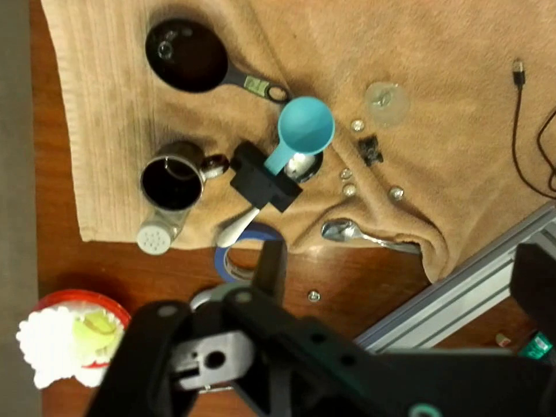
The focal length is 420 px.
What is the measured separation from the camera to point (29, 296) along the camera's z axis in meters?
1.636

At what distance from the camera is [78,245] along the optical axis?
652 mm

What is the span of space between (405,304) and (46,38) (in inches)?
25.00

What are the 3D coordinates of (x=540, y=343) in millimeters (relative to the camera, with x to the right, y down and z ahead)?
(456, 236, 701)

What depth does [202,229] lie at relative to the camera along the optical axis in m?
0.627

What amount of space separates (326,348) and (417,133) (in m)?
0.539

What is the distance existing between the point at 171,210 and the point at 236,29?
22.7 centimetres

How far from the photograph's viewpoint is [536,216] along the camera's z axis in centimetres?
62.4

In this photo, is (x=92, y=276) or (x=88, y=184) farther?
(x=92, y=276)

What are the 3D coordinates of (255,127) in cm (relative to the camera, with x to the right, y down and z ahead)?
(-3.0, -10.7, 57.0)

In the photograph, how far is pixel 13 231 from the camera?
1.516 m

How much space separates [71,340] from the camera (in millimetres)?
650

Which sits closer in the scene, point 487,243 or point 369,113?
point 369,113

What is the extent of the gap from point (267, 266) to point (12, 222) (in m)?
1.621

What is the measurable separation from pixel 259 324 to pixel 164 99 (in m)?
0.500

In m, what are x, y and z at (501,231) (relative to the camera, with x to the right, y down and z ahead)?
(0.354, 0.036, 0.645)

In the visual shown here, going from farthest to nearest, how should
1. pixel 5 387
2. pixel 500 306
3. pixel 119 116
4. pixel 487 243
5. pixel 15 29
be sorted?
pixel 5 387 > pixel 15 29 > pixel 500 306 > pixel 487 243 > pixel 119 116

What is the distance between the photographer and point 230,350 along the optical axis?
11.6 centimetres

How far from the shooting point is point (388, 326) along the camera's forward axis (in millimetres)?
708

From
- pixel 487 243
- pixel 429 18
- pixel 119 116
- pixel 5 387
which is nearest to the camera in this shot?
pixel 429 18

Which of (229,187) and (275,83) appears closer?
(275,83)

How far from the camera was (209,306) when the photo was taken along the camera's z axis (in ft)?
0.400

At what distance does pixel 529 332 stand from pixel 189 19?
74.6cm
